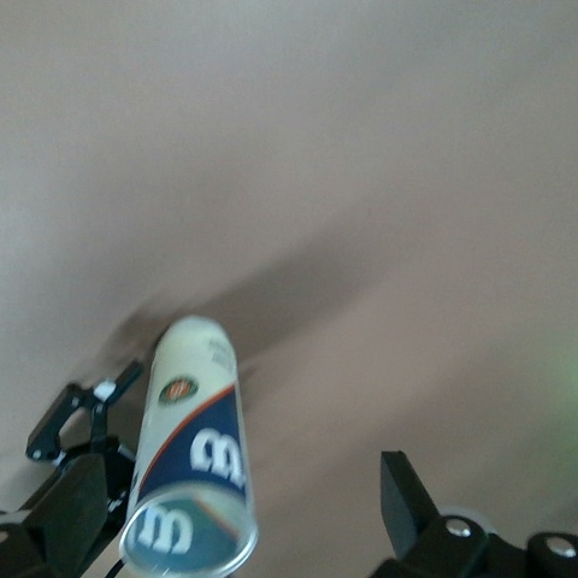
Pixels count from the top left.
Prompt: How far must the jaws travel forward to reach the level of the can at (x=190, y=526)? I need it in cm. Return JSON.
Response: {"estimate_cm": 12.6}

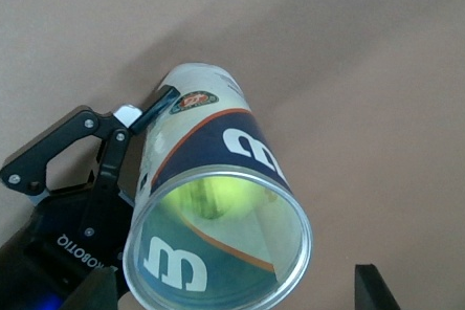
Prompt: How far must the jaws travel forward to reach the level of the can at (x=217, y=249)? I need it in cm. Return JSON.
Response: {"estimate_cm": 3.8}

